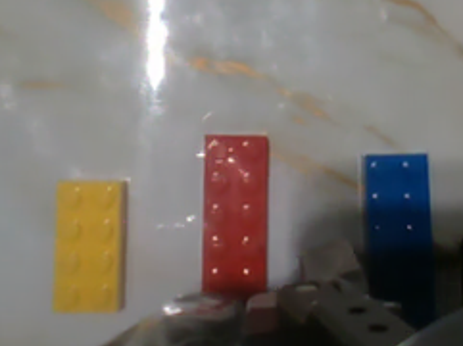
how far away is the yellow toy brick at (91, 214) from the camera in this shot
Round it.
22cm
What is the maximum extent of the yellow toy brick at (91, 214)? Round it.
3cm
